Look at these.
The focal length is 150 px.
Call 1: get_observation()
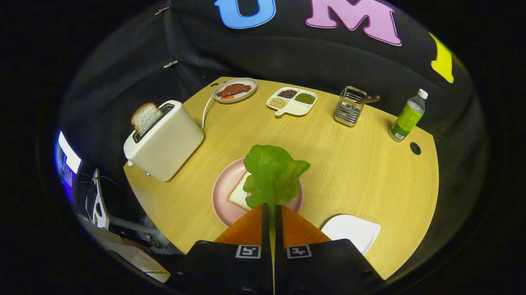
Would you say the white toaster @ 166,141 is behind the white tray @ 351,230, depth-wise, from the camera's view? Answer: Yes.
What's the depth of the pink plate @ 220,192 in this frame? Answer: Measured from the camera, the pink plate @ 220,192 is 307 millimeters away.
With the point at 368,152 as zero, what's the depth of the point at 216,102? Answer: From the camera, the point at 216,102 is more distant than the point at 368,152 by 254 millimeters.
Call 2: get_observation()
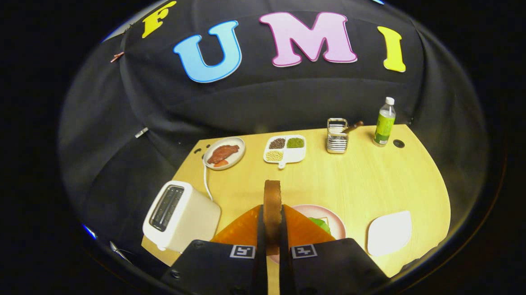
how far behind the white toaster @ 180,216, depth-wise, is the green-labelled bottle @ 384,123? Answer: From the viewpoint, the green-labelled bottle @ 384,123 is farther than the white toaster @ 180,216 by approximately 125 millimeters.
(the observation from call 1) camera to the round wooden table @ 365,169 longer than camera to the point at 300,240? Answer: Yes.
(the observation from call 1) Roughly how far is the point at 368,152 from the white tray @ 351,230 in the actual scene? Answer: Measured in 3D, the distance from the point at 368,152 to the white tray @ 351,230 is 243 millimeters.
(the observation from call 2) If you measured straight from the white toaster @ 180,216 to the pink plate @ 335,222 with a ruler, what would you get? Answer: The Euclidean distance from the white toaster @ 180,216 to the pink plate @ 335,222 measures 352 millimeters.
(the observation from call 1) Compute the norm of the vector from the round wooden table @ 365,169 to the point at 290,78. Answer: Straight-line distance, the round wooden table @ 365,169 to the point at 290,78: 549 millimeters.
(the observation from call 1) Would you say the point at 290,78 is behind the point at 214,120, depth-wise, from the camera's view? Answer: Yes.
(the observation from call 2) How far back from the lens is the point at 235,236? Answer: From the lens, the point at 235,236 is about 85 millimeters away.
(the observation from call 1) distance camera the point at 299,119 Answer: The camera sees the point at 299,119 at a depth of 446 millimeters.
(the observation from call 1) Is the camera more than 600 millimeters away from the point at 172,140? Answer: No.
